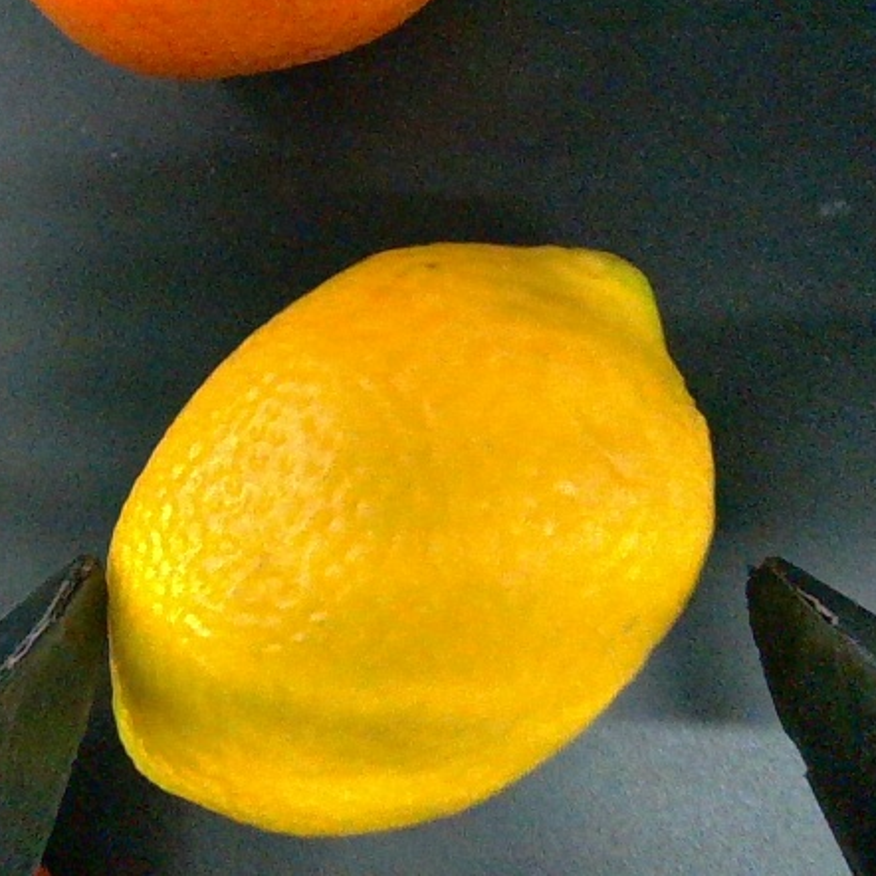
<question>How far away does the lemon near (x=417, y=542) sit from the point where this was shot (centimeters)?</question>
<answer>Maybe 7.7 cm.</answer>
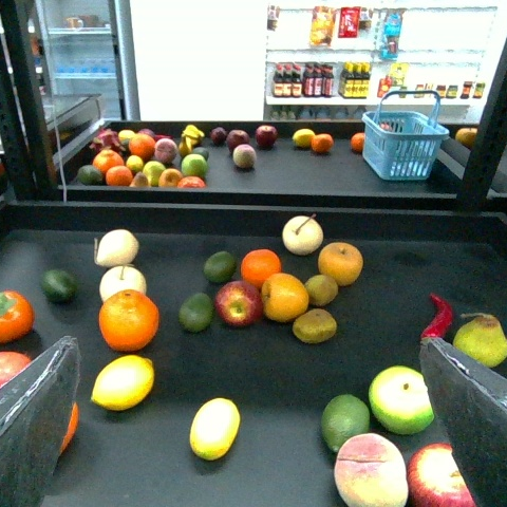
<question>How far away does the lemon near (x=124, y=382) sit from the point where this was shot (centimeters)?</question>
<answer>Maybe 57.6 cm.</answer>
